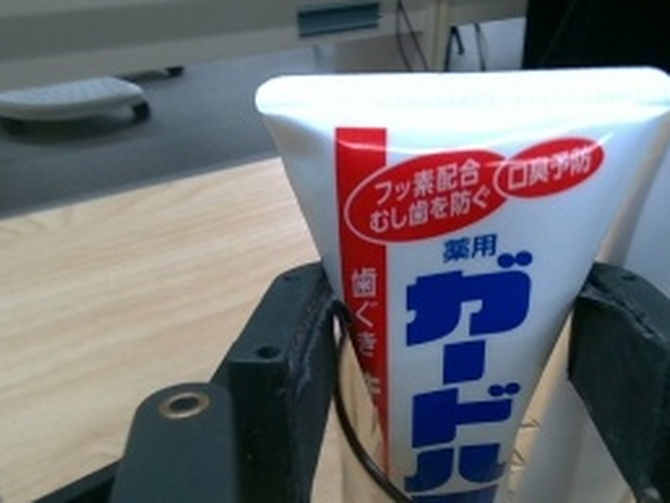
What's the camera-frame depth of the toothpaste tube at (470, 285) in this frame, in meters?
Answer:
Approximately 0.078 meters
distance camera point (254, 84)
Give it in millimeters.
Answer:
Approximately 1861 millimeters
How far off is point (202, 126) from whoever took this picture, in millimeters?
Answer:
Approximately 1635 millimeters
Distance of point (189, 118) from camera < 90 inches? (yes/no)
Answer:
Yes
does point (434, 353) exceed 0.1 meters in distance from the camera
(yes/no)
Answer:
No
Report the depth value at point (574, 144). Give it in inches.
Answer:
Approximately 2.7 inches
